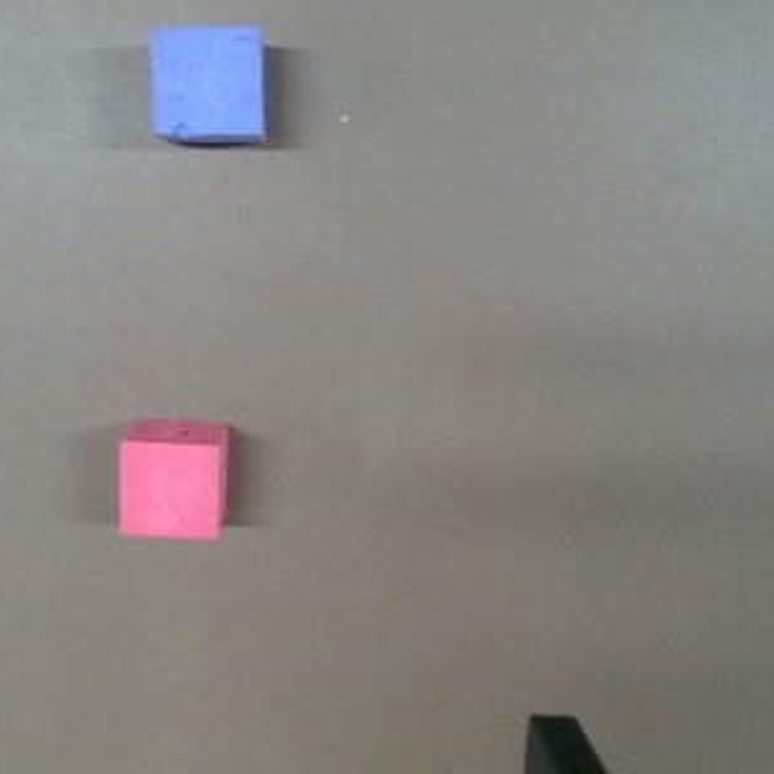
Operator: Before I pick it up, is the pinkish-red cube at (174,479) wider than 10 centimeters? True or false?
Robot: false
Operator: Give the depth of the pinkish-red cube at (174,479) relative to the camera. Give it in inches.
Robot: approx. 23.4 inches
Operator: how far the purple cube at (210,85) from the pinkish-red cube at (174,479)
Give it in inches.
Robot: approx. 9.0 inches
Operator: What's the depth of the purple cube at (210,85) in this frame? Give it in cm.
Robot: approx. 54.9 centimeters
